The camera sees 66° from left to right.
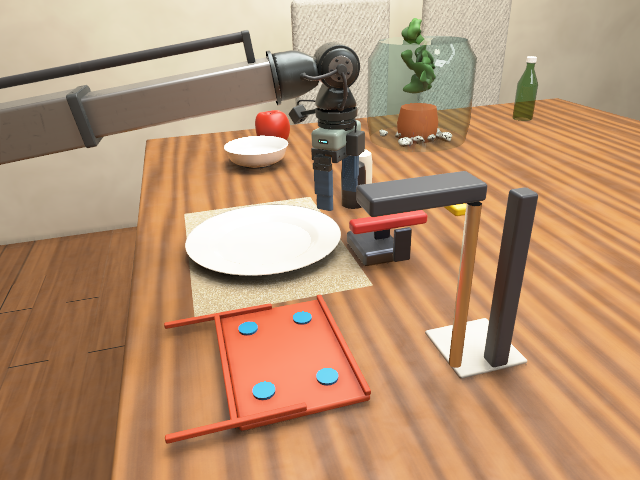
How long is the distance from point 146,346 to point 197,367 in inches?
3.76

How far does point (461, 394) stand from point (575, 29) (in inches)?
131.08

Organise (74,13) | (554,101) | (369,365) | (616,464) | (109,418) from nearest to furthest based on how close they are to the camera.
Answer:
1. (616,464)
2. (369,365)
3. (109,418)
4. (554,101)
5. (74,13)

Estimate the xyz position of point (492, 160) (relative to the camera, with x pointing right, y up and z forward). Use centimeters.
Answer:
(48.1, 22.2, 138.5)

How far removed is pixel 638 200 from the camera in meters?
1.112

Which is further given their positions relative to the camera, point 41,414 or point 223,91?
point 41,414

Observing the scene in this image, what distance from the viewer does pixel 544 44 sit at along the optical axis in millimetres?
3164

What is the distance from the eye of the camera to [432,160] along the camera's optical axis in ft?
4.597

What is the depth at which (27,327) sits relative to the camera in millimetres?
2091

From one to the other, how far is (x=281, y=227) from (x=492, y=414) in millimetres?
581

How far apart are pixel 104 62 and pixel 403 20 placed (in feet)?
8.154

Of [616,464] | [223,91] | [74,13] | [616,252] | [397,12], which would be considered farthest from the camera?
[397,12]

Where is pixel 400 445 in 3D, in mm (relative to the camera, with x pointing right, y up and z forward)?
(88, -226, 545)

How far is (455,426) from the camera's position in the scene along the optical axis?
56.6 cm

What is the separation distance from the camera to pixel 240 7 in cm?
259.3

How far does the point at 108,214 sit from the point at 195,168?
1.712 m

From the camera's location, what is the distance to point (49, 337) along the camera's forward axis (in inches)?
79.76

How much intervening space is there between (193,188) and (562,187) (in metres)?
0.907

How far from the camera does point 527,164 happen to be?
1.347 metres

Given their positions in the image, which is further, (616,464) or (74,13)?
(74,13)

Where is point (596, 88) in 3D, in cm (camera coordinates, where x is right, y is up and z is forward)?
(190.1, 104.2, 341.6)

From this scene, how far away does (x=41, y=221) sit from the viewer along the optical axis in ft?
9.149

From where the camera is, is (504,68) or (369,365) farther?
(504,68)
